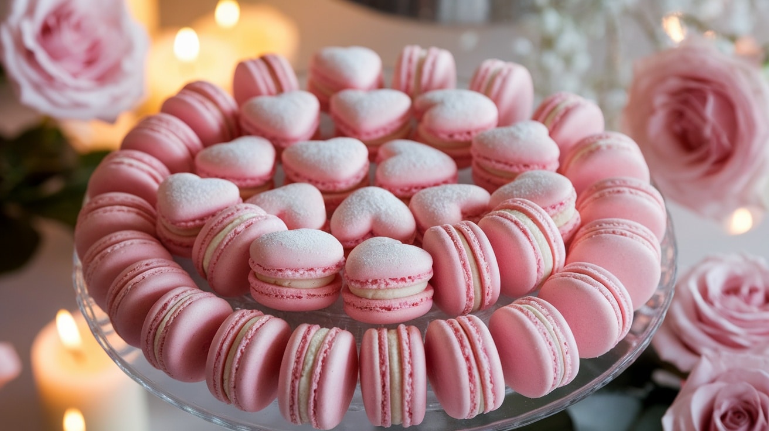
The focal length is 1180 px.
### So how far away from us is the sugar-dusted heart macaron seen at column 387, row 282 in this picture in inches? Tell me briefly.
It's about 22.2 in away.

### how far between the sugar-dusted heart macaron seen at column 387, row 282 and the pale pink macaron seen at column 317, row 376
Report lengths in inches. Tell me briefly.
Just about 2.3 in.

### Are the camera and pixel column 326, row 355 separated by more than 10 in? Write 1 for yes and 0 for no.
1

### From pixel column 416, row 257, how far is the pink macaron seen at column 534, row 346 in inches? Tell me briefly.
About 2.9 in, straight-line.

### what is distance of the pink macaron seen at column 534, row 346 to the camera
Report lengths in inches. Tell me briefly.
I'd say 21.2 in.

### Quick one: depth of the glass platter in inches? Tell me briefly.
It's about 22.2 in away.

